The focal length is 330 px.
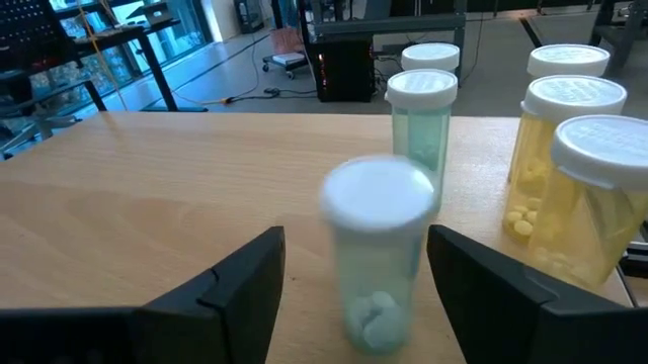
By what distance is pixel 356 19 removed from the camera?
264.8cm

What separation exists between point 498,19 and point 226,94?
11.411 ft

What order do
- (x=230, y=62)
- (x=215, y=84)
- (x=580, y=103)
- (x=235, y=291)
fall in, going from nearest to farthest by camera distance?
(x=235, y=291) → (x=580, y=103) → (x=215, y=84) → (x=230, y=62)

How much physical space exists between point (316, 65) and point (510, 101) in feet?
4.780

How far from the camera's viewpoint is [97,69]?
3.132 m

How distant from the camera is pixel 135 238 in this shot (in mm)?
168

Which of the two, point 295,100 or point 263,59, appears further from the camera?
point 263,59

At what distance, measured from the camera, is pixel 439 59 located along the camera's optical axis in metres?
0.145

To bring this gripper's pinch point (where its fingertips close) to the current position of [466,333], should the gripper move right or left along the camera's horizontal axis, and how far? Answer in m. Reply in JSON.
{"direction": "right", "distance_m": 0.024}

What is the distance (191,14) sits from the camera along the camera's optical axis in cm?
410.9

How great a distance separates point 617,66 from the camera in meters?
2.533

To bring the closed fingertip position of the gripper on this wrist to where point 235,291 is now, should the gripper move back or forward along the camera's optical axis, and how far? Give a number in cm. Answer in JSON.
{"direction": "back", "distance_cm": 4.6}

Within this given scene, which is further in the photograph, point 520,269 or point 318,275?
point 318,275

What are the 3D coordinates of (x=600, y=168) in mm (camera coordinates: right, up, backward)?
(61, 3, -74)

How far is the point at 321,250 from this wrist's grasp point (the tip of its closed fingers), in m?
0.043

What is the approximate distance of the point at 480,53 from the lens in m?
3.180

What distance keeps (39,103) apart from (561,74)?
3329mm

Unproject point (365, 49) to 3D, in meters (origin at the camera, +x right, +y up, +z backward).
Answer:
(0.257, 0.992, -2.441)

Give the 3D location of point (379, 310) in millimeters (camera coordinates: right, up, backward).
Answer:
(15, -40, -101)

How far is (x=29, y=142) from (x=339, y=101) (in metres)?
2.557

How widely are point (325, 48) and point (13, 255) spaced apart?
2.570 metres

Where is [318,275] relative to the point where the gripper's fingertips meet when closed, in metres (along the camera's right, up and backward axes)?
(-0.016, -0.020, -0.027)

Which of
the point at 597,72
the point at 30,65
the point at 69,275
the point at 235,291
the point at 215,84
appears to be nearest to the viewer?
the point at 235,291

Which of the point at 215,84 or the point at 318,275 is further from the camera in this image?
the point at 215,84

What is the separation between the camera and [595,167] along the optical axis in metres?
0.074

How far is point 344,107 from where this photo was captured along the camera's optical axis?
2591mm

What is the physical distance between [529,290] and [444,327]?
57 mm
